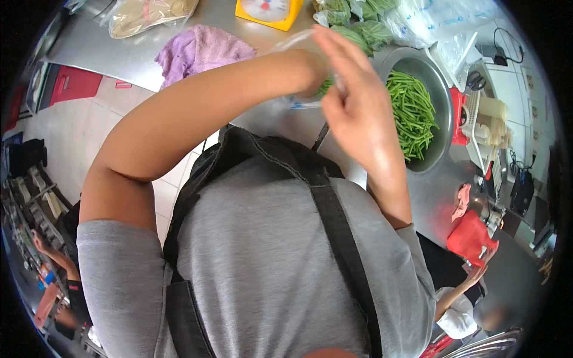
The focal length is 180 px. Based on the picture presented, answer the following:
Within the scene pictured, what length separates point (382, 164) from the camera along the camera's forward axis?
0.158m

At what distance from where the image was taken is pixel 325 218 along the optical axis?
0.167 metres

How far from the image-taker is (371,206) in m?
0.186

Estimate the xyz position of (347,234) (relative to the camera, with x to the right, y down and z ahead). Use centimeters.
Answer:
(6.2, 4.5, 16.1)

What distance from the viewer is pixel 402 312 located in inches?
4.96

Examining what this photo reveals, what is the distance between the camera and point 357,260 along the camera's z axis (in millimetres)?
147

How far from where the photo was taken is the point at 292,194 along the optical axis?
0.192 meters

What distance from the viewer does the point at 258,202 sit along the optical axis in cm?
17.4

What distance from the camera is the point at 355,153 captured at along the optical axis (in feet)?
0.524

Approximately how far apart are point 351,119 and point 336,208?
8.6cm

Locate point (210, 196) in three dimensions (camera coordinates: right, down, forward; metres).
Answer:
(-0.065, 0.010, 0.163)

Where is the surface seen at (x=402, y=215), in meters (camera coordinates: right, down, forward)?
(0.185, 0.045, 0.235)

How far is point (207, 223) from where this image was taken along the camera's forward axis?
0.145 meters
